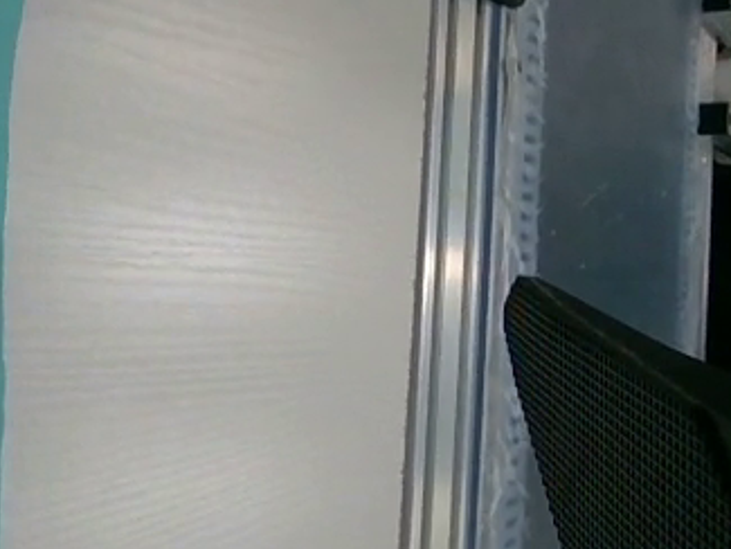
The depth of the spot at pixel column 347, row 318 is 13.8in.
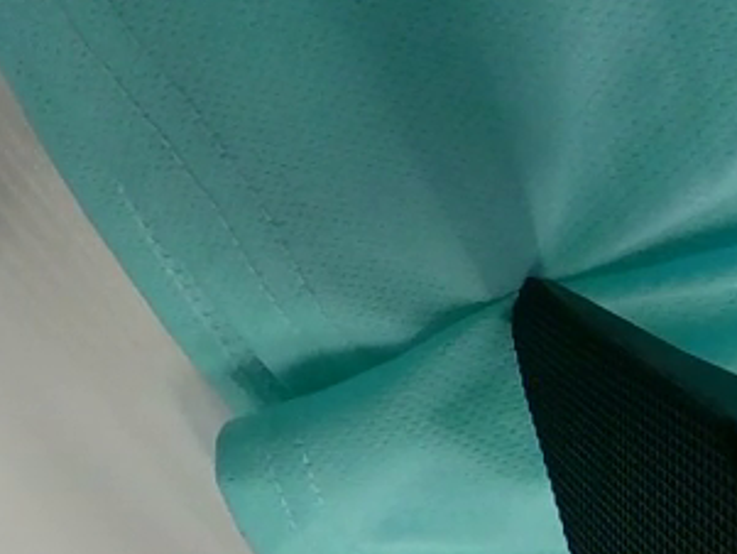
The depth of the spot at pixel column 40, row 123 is 5.1in.
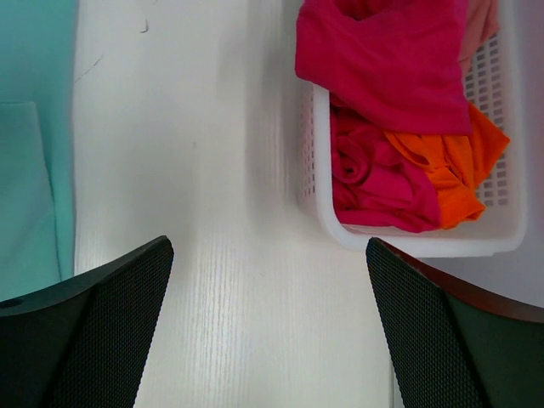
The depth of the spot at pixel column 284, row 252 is 13.6in.
